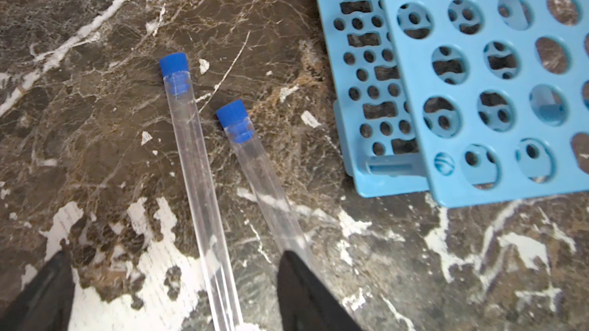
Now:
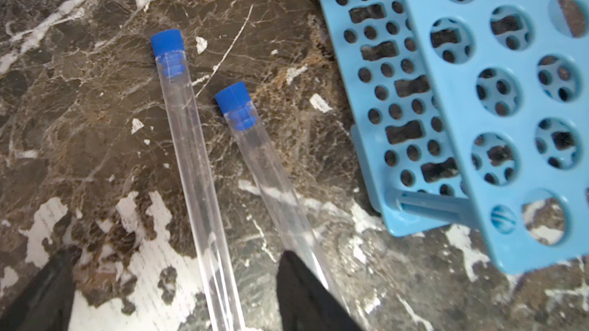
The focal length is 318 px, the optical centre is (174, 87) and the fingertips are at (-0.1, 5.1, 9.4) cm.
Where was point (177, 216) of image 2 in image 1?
[181, 220]
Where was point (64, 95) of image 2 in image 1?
[81, 109]
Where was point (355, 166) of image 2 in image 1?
[342, 176]
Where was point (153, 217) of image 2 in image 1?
[160, 221]
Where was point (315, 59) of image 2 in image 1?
[306, 79]
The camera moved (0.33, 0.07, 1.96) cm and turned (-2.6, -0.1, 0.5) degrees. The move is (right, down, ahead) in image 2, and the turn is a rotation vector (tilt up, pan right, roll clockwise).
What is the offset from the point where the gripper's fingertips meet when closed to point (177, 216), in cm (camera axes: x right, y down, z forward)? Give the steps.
Same point in image 1: (181, 220)
Lens distortion: small
Without the rotation = (181, 220) rotated by (2.6, 0.1, -0.5) degrees = (183, 203)
Shift in y = 203 - 216 = -13 px
Pixels from centre = 203 - 87 = 116 px
Depth = (focal length * move down - pixels from centre * move ahead) / shift = (318 * 0.07 - 116 * 1.96) / (-13) = (22.26 - 227.36) / (-13) = -205.1 / (-13) = 15.8 cm
Right of the camera: about 0.2 cm
Down from the camera: about 6.0 cm
From the fingertips = (right, down, depth) - fingertips = (0.2, 6.0, 15.8) - (-0.1, 5.1, 9.4) = (0.3, 0.9, 6.4) cm
Between the fingers? no
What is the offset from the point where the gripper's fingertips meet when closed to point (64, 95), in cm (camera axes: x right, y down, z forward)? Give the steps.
Same point in image 1: (81, 109)
Lens distortion: small
Without the rotation = (81, 109) rotated by (2.6, 0.1, -0.5) degrees = (82, 95)
Shift in x = 82 - 64 = 18 px
Pixels from centre = 82 - 174 = -92 px
Depth = (focal length * move right - pixels from centre * move ahead) / shift = (318 * 0.33 - (-92) * 1.96) / 18 = (104.94 - (-180.32)) / 18 = 285.26 / 18 = 15.8 cm
Right of the camera = (x - centre x) * depth / focal length = (64 - 174) * 15.8 / 318 = -5.5 cm
Down from the camera = (y - centre y) * depth / focal length = (95 - 87) * 15.8 / 318 = 0.4 cm
From the fingertips = (right, down, depth) - fingertips = (-5.5, 0.4, 15.8) - (-0.1, 5.1, 9.4) = (-5.4, -4.7, 6.4) cm
Between the fingers? no
